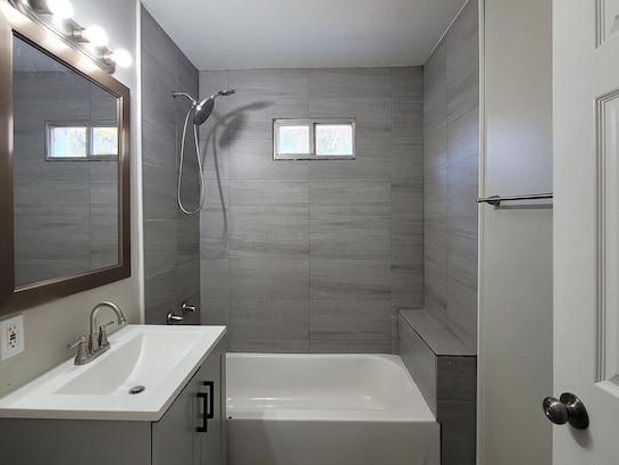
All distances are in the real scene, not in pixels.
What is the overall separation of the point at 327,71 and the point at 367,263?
4.77 ft

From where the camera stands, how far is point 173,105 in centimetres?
210

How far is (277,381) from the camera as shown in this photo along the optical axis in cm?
249

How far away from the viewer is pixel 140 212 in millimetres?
1738

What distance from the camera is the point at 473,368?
5.59ft

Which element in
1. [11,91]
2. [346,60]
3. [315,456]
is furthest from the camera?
[346,60]

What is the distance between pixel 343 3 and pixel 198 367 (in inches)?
72.7

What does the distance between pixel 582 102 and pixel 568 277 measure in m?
0.37

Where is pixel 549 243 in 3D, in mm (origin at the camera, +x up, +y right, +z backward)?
(-37, 824, -1157)

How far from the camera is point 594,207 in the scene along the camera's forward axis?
2.14 ft

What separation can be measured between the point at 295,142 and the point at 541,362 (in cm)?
196

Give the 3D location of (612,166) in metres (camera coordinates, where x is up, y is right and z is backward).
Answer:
(0.12, 0.56, -0.61)

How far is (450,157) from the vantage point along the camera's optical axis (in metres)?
2.00

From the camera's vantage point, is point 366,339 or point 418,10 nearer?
point 418,10

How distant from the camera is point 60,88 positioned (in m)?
1.20

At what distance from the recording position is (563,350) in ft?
2.45

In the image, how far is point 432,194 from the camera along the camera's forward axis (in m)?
2.31

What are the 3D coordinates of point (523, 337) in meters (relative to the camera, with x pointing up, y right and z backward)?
(-0.40, 0.82, -1.31)

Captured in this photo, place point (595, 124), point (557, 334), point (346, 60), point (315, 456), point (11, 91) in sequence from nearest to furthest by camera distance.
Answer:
point (595, 124) < point (557, 334) < point (11, 91) < point (315, 456) < point (346, 60)

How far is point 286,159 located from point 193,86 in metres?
0.86

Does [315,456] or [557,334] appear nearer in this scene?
[557,334]

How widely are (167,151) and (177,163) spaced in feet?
0.49

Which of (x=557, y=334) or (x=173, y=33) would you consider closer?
(x=557, y=334)
